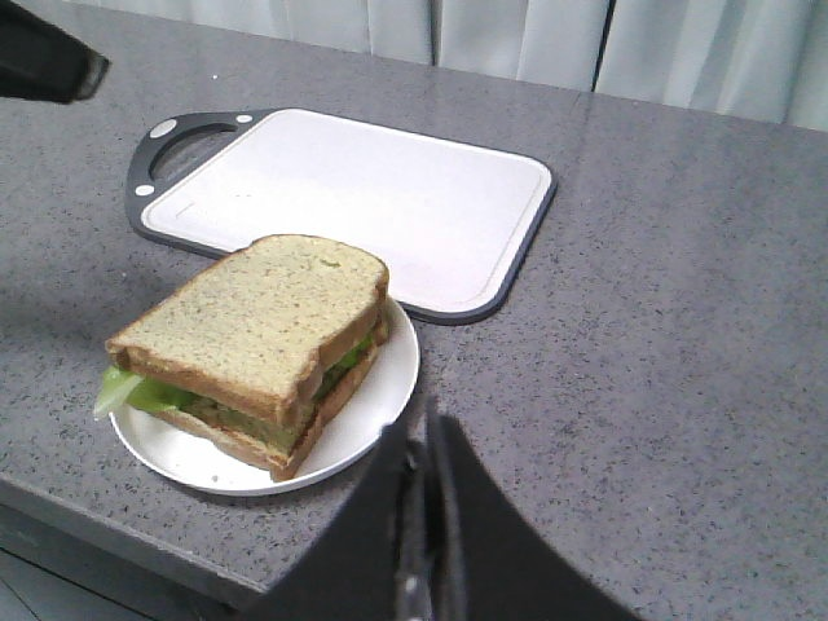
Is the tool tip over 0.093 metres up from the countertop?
Yes.
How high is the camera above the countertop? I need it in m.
0.307
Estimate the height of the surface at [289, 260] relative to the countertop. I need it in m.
0.060
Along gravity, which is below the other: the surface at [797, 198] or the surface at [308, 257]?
surface at [797, 198]
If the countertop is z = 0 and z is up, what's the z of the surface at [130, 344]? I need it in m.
0.065
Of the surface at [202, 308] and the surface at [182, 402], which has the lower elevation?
surface at [182, 402]
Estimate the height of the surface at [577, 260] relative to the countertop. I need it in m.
0.000
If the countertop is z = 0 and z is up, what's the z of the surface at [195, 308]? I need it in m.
0.063
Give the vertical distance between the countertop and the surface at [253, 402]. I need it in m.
0.066
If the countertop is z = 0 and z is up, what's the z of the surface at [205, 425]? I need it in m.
0.021
